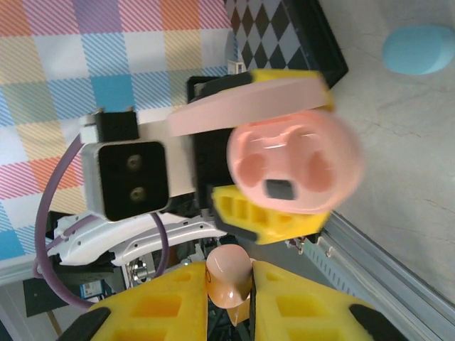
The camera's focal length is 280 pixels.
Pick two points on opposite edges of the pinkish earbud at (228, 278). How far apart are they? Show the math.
Actual span ≈ 2.1 cm
Edges: (228, 244), (228, 309)
Span in pixels = 309 - 244 = 65 px
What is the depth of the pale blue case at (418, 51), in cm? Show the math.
Actual span ≈ 4.1 cm
Edges: (418, 25), (418, 74)
Span in pixels = 74 - 25 = 49 px
Depth = focal length * actual span / span in pixels = 280 * 4.1 / 49 = 23.4 cm
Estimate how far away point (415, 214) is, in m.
0.303
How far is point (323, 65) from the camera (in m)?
0.347
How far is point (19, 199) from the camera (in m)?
0.682
